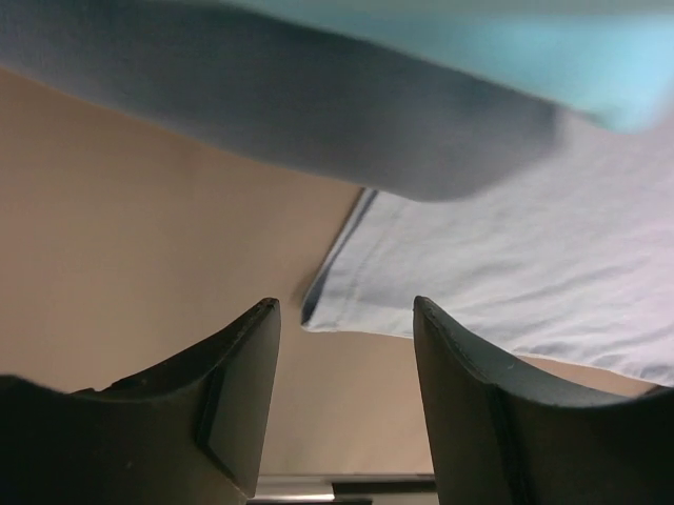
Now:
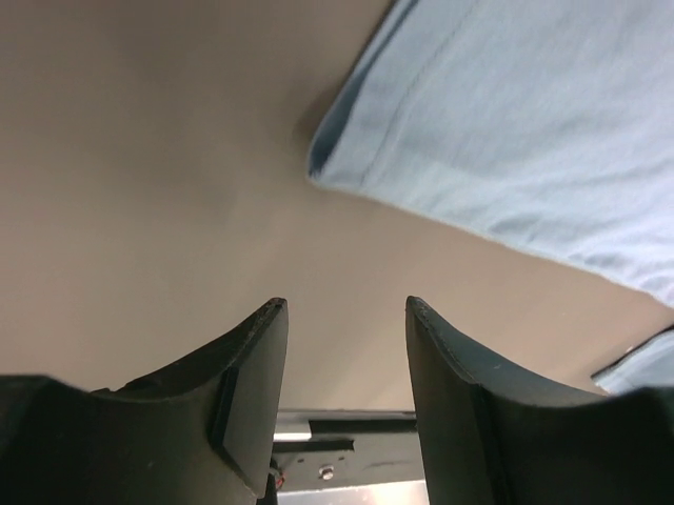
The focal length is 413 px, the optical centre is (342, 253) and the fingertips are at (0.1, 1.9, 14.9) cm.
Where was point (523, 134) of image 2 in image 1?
[447, 281]
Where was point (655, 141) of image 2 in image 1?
[553, 271]
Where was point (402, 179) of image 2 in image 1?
[364, 319]
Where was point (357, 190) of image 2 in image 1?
[333, 331]
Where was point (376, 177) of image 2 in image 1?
[346, 320]
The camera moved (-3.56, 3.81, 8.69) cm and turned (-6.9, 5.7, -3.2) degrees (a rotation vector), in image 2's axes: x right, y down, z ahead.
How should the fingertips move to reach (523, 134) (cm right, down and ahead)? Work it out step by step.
In image 1: (447, 281)
Lens distortion: small
Without the rotation = (447, 281) rotated by (6.9, -5.7, 3.2) degrees = (404, 236)
Shift in x = 404 - 523 = -119 px
Pixels from centre = 404 - 342 = 62 px
Depth = (focal length × move right - pixels from centre × move ahead) / shift = (413 × (-3.56) - 62 × 8.69) / (-119) = (-1470.28 - 538.78) / (-119) = -2009.06 / (-119) = 16.9 cm
Right of the camera = (x - centre x) × depth / focal length = (523 - 342) × 16.9 / 413 = 7.4 cm
Down from the camera = (y - centre y) × depth / focal length = (134 - 253) × 16.9 / 413 = -4.9 cm
From the fingertips = (right, down, depth) - fingertips = (7.4, -4.9, 16.9) - (0.1, 1.9, 14.9) = (7.3, -6.8, 2.0) cm
Is that point where the fingertips would close? no
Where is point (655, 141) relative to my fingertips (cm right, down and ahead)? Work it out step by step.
In image 1: (553, 271)
Lens distortion: small
Without the rotation = (553, 271) rotated by (6.9, -5.7, 3.2) degrees = (504, 232)
Shift in x = 504 - 655 = -151 px
Pixels from centre = 504 - 342 = 162 px
Depth = (focal length × move right - pixels from centre × move ahead) / shift = (413 × (-3.56) - 162 × 8.69) / (-151) = (-1470.28 - 1407.78) / (-151) = -2878.06 / (-151) = 19.1 cm
Right of the camera ≈ 14.7 cm
Down from the camera ≈ -5.3 cm
From the fingertips = (right, down, depth) - fingertips = (14.7, -5.3, 19.1) - (0.1, 1.9, 14.9) = (14.6, -7.2, 4.2) cm
Is that point where the fingertips would close? no
